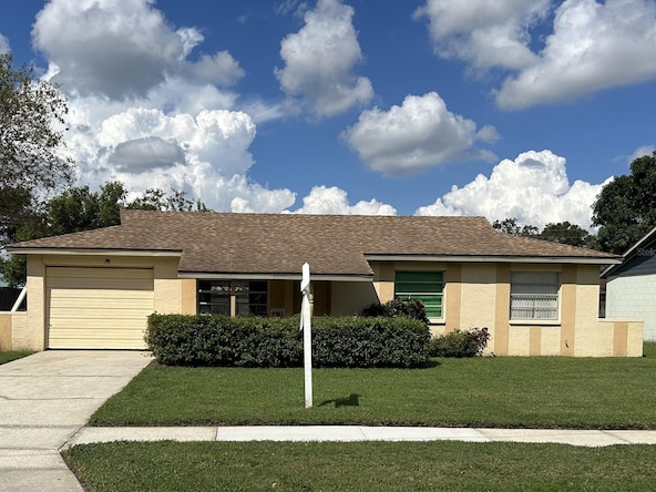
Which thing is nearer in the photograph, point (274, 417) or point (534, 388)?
point (274, 417)

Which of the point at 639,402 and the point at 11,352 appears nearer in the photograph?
the point at 639,402

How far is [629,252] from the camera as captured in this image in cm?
2314

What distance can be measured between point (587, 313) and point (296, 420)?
1216cm

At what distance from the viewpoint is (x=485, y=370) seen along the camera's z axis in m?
13.4

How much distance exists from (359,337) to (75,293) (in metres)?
8.16

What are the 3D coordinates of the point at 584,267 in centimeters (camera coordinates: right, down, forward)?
(743, 63, 1727)

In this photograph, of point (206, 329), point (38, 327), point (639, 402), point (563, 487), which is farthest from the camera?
point (38, 327)

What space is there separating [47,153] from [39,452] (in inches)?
584

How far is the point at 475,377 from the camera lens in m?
12.3

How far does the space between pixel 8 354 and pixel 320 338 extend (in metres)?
8.12

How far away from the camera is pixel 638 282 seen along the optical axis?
2331 cm

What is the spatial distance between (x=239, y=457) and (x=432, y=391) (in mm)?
5015

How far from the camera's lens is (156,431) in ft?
24.6

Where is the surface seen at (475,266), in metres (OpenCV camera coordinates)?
(4.24, 0.59, 17.08)

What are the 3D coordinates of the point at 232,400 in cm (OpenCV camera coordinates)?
(-149, 240, 920)

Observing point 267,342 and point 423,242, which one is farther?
point 423,242

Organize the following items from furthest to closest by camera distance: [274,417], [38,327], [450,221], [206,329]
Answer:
1. [450,221]
2. [38,327]
3. [206,329]
4. [274,417]

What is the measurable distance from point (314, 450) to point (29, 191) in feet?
55.1

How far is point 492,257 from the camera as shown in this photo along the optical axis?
16.7 m

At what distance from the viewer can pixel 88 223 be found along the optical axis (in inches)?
1363

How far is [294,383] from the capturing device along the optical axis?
11.0m

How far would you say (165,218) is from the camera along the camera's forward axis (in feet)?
62.6
